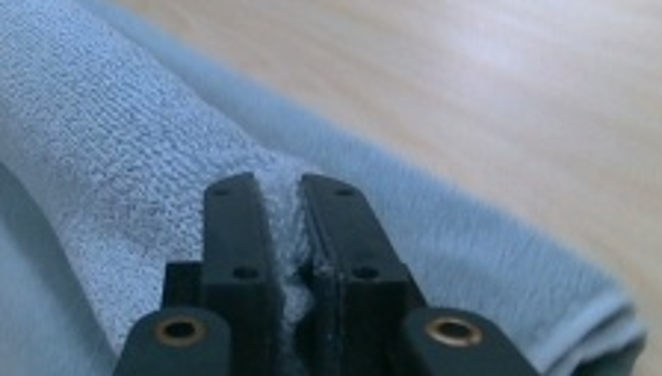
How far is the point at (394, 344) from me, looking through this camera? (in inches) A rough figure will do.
~3 in
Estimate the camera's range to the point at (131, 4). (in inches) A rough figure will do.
~17 in
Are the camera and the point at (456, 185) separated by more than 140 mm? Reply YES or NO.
YES
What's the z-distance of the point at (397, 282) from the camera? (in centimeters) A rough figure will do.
~8 cm
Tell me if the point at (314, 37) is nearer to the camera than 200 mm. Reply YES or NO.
NO
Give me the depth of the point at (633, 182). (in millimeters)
~270 mm
